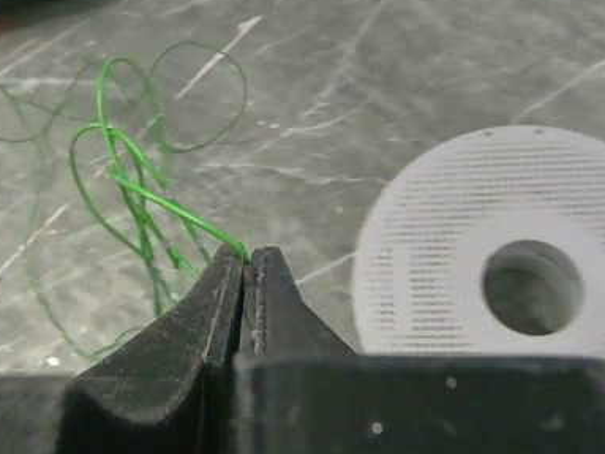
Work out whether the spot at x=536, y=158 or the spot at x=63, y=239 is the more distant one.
The spot at x=63, y=239.
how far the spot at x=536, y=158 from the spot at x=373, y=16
19.7 centimetres.
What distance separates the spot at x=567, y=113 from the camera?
49.0 centimetres.
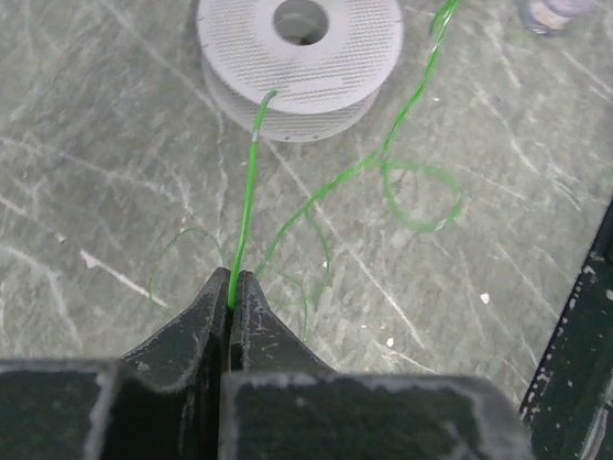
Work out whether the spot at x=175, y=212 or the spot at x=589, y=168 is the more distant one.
The spot at x=589, y=168.
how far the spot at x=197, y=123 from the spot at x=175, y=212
9.9 centimetres.
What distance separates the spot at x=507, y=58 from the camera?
56.2 centimetres.
